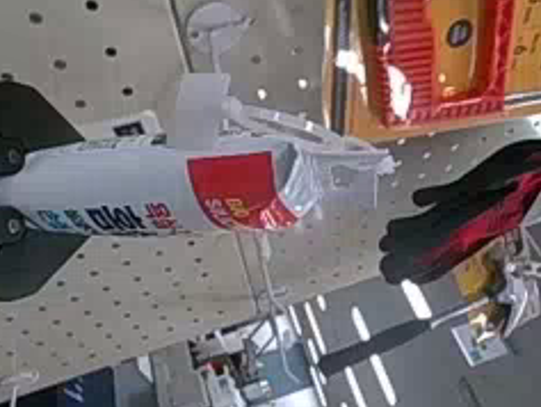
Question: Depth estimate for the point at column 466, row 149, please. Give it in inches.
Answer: 18.1 inches from the camera.

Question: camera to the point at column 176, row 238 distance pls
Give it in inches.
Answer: Around 17.1 inches.

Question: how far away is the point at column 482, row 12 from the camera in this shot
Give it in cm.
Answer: 23.5 centimeters.

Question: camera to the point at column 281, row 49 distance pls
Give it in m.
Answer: Depth: 0.315 meters.

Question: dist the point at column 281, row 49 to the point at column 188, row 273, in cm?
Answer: Roughly 24.9 centimeters.

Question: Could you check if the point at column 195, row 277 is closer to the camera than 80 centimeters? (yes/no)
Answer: Yes.

